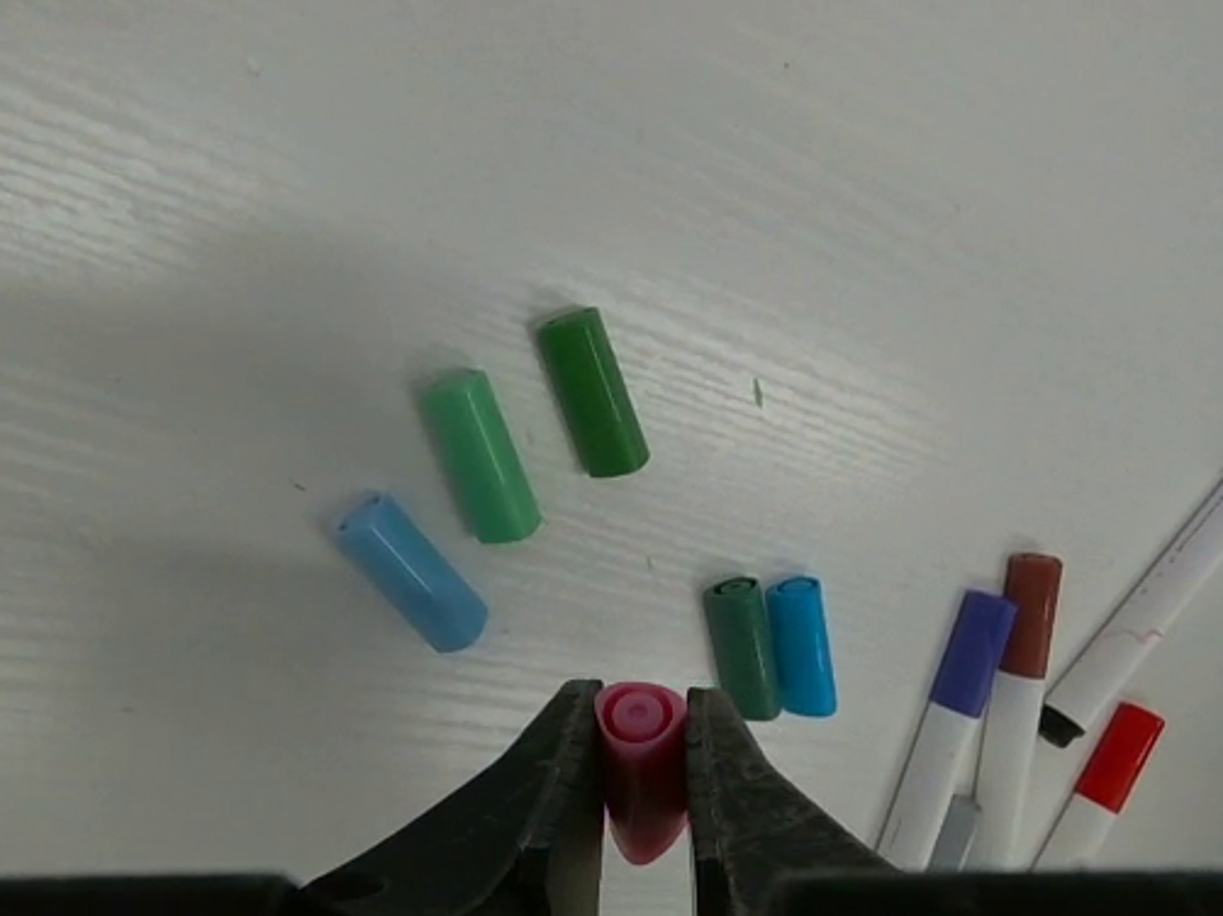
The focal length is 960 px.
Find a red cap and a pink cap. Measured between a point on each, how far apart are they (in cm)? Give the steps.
Red cap: at (1124, 749), depth ≈ 26.8 cm
Pink cap: at (641, 717), depth ≈ 12.6 cm
Gap across the image ≈ 13.3 cm
Depth gap = 26.8 − 12.6 = 14.2 cm
Total distance = √(gap across the image² + depth gap²) = √(13.3² + 14.2²) = 19.5 cm
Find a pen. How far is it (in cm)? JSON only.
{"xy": [1092, 683], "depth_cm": 25.3}
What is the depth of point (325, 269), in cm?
15.8
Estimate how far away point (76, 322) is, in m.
0.14
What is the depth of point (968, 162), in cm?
20.4
